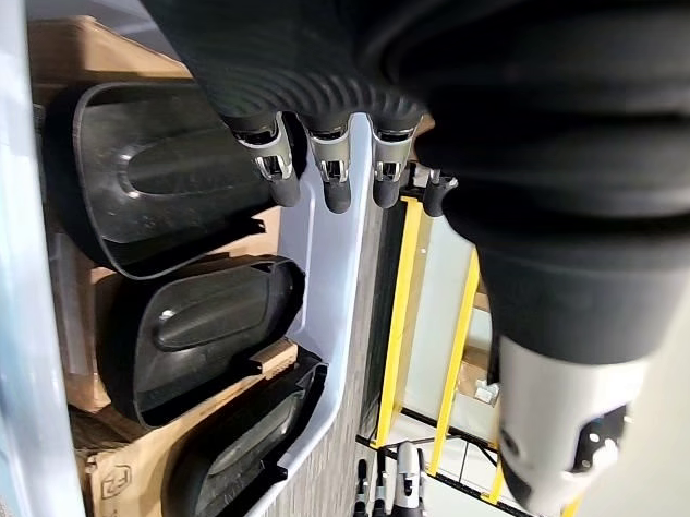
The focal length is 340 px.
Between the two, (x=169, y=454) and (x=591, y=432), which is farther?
(x=169, y=454)

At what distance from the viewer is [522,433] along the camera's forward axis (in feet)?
0.22

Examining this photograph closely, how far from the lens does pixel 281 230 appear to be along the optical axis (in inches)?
18.48

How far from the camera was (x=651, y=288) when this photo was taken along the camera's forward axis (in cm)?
4.8

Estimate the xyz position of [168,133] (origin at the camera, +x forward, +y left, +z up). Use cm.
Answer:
(27.4, 13.5, 9.5)

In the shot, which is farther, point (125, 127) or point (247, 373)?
point (247, 373)

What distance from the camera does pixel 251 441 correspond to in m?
0.37

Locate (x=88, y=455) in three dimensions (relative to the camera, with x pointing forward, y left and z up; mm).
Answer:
(255, 193, -149)

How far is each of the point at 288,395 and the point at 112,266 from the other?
27.0 centimetres

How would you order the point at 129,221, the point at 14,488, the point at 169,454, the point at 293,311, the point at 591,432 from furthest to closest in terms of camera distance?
1. the point at 293,311
2. the point at 169,454
3. the point at 129,221
4. the point at 14,488
5. the point at 591,432

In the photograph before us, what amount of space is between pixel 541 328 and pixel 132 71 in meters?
0.30

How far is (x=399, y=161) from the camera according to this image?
16.2 cm

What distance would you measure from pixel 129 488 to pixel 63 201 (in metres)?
0.24

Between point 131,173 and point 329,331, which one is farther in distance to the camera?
point 329,331

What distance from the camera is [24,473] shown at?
0.19 metres

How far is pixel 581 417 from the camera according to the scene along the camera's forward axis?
59 millimetres

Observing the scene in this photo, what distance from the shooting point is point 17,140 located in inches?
6.32

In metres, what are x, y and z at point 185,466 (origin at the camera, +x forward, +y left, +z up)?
(0.323, 0.153, -0.201)

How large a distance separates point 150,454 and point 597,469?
1.144ft

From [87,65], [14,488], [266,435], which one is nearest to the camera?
[14,488]

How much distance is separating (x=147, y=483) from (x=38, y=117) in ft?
0.98

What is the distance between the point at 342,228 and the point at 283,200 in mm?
299

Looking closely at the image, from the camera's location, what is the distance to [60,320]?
0.25 meters
